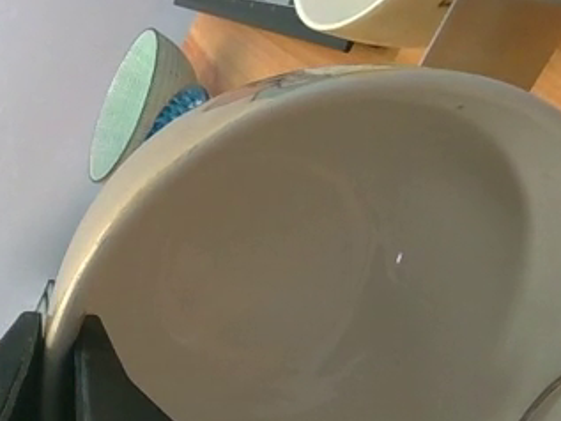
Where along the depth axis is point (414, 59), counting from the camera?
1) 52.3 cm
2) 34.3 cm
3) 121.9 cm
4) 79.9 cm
2
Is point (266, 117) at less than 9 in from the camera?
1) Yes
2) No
1
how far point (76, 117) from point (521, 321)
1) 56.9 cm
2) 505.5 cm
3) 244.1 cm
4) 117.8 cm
1
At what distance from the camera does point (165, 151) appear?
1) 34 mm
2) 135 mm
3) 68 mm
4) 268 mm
2
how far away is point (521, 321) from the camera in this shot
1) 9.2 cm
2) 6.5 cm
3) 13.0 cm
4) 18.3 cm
4
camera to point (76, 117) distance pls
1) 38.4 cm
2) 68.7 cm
2
